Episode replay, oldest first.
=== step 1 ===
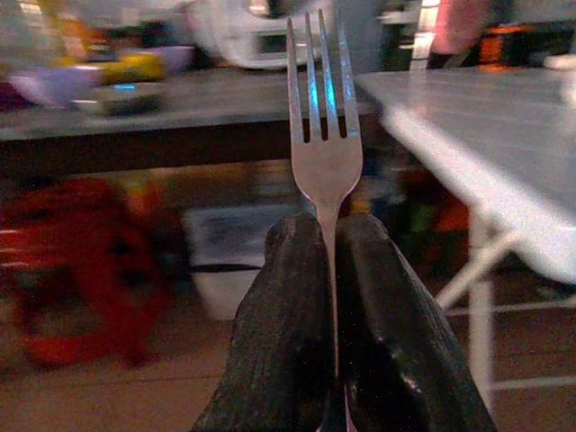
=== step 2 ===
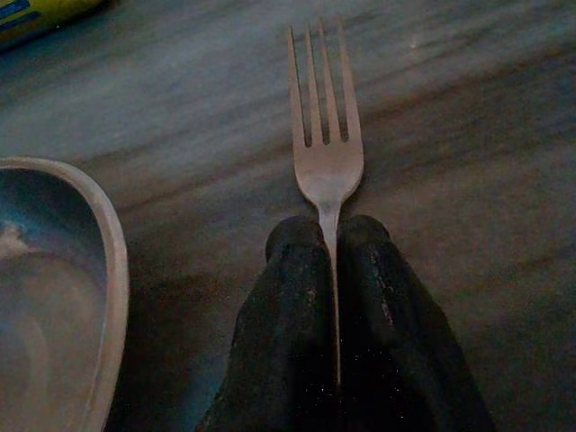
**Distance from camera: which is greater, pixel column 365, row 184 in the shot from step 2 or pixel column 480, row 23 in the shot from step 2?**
pixel column 480, row 23 in the shot from step 2

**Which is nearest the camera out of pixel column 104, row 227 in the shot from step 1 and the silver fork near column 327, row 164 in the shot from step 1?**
the silver fork near column 327, row 164 in the shot from step 1

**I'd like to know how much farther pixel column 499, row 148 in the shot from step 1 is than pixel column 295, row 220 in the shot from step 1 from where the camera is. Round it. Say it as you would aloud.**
twenty-nine centimetres

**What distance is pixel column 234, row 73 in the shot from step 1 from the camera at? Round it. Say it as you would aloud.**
ninety-four centimetres

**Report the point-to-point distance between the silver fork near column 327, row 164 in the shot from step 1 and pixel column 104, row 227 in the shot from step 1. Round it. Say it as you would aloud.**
ninety-four centimetres

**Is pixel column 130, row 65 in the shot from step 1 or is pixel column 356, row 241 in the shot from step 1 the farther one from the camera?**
pixel column 130, row 65 in the shot from step 1

